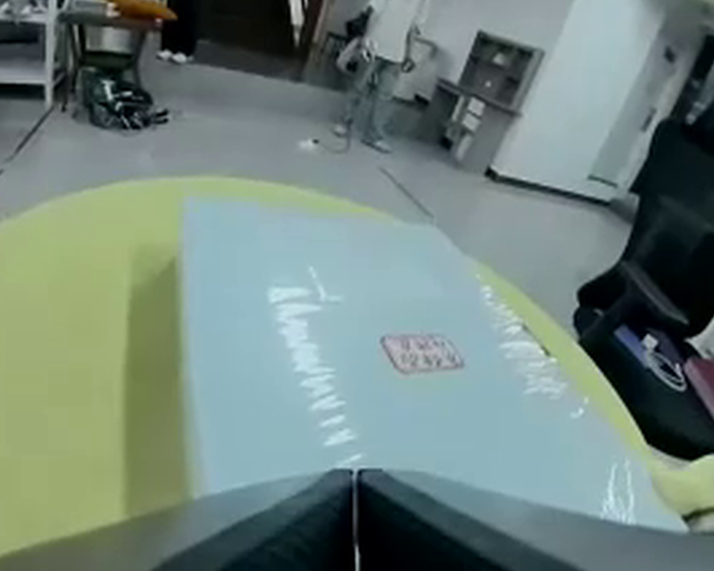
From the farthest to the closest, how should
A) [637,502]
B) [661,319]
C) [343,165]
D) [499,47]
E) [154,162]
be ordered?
1. [499,47]
2. [343,165]
3. [154,162]
4. [661,319]
5. [637,502]

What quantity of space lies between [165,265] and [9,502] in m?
0.203

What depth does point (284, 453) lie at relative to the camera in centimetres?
15.5

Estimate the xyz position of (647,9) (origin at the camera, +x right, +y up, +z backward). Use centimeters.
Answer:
(296.6, 278.1, -311.2)

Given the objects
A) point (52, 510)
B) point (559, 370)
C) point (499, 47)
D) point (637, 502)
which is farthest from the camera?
point (499, 47)

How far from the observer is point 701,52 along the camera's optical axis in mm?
3742

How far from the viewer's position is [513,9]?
3335 mm

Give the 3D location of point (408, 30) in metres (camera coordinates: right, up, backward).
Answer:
(0.416, 2.036, -2.907)

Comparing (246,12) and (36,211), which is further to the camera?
(246,12)

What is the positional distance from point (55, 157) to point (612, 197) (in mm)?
5781

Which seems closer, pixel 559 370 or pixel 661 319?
pixel 559 370

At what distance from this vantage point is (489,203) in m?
3.208

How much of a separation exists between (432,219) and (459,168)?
149.1 centimetres

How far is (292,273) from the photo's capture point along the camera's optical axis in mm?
254

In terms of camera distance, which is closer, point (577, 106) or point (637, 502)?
point (637, 502)

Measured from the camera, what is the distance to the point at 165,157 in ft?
6.876

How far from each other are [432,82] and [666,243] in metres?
3.638

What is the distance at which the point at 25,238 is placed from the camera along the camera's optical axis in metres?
0.271

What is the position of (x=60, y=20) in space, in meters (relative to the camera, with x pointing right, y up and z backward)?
(-1.881, 1.685, -1.939)

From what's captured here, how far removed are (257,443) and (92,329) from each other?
15.5cm

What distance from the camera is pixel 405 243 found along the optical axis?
335 millimetres

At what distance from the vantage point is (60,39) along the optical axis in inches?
88.07

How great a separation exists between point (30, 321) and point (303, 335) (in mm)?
181
